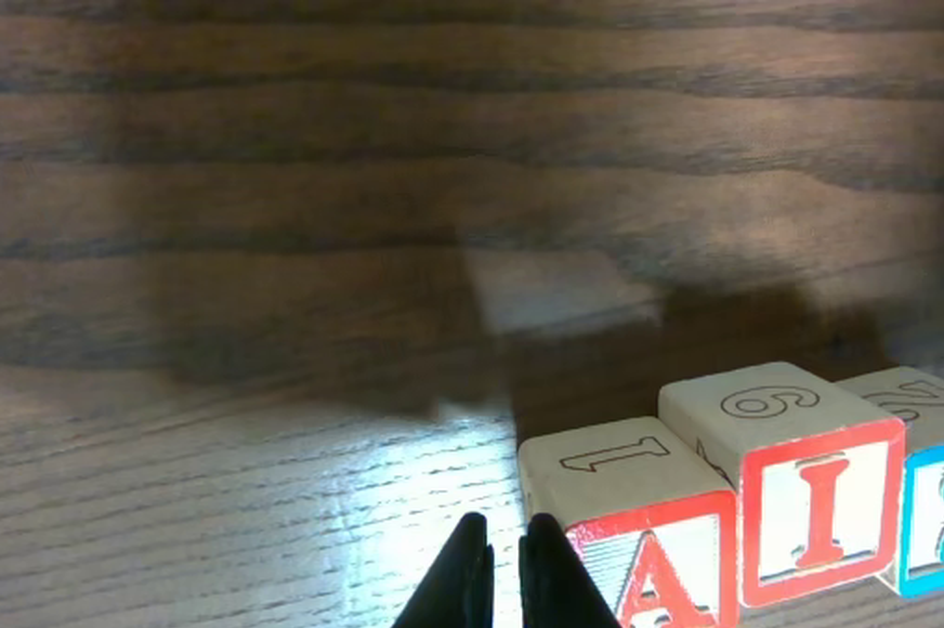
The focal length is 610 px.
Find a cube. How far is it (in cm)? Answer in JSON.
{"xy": [801, 443], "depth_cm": 9.6}
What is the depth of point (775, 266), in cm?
12.0
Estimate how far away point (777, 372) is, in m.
0.120
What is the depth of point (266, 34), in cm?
9.2
